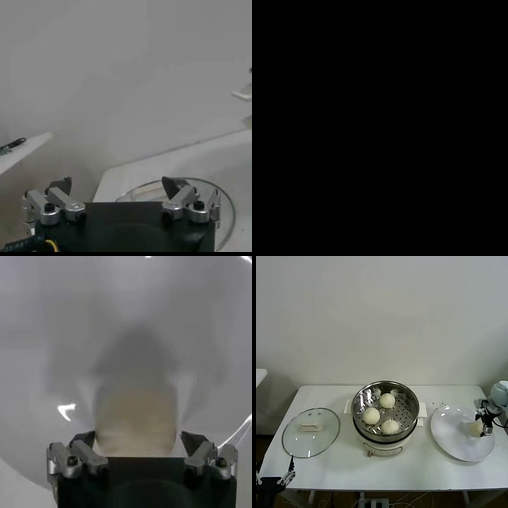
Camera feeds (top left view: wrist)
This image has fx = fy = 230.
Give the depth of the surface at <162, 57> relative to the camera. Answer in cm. 73.8 cm
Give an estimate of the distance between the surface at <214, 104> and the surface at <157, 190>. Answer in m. 0.362 m
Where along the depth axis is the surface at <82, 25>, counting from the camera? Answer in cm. 72.7 cm
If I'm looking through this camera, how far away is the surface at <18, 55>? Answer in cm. 76.7 cm
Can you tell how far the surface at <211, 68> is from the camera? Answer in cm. 73.6 cm
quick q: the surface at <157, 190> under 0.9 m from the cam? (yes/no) yes
